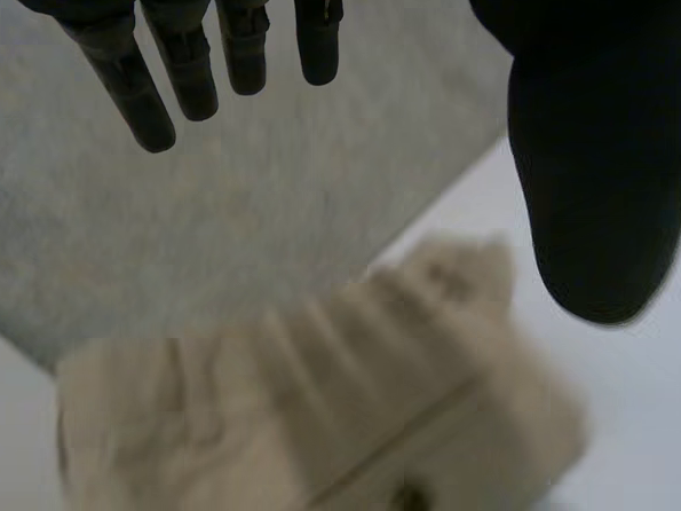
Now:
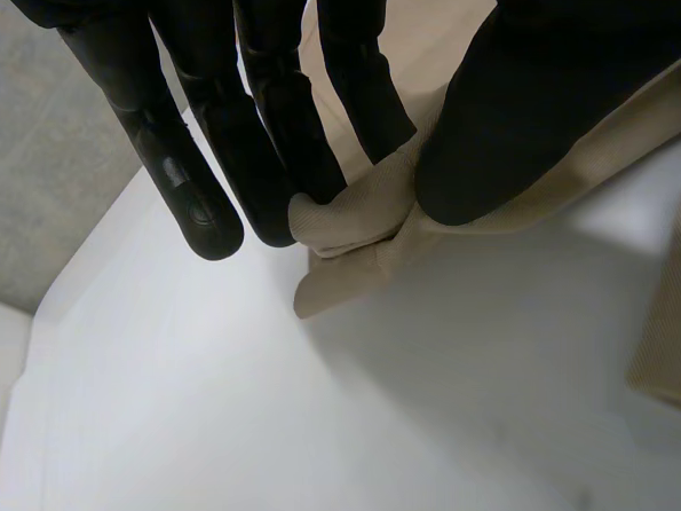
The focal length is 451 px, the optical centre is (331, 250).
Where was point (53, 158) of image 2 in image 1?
[234, 300]
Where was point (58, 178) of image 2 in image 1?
[233, 320]
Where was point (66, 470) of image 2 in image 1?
out of view
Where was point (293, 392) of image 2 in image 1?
out of view
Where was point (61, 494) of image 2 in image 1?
out of view
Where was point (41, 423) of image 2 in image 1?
out of view
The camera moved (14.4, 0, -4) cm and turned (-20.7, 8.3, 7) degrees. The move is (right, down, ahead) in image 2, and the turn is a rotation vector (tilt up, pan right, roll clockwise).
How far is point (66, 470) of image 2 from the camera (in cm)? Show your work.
Same point in image 1: out of view, so can't triangulate
Depth ~ 28.1 cm
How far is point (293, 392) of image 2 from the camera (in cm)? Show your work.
Same point in image 1: out of view, so can't triangulate
Depth ~ 18.1 cm
